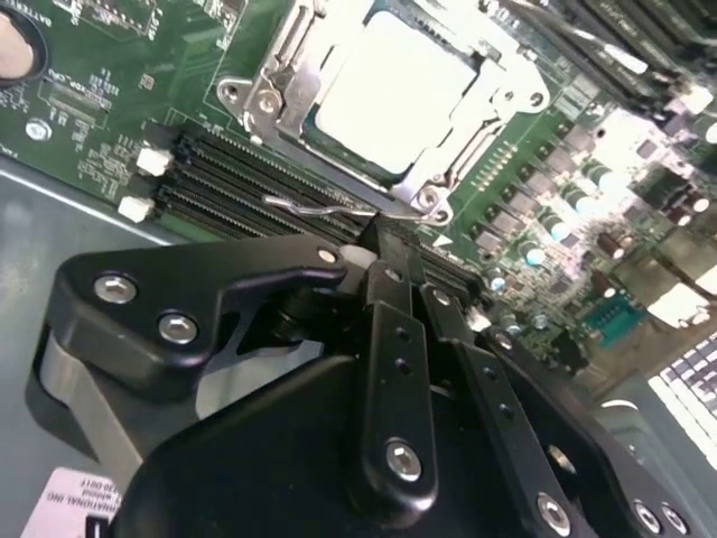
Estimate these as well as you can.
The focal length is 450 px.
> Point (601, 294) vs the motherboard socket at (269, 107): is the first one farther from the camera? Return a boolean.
true
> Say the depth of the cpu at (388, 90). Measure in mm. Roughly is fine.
about 150 millimetres
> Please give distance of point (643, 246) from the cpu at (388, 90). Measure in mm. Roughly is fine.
about 143 millimetres
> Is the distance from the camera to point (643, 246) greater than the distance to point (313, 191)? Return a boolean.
true
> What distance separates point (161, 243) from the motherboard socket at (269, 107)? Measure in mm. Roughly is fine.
about 71 millimetres
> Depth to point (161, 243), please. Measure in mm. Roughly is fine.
about 178 millimetres
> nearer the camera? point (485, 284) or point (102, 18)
point (102, 18)
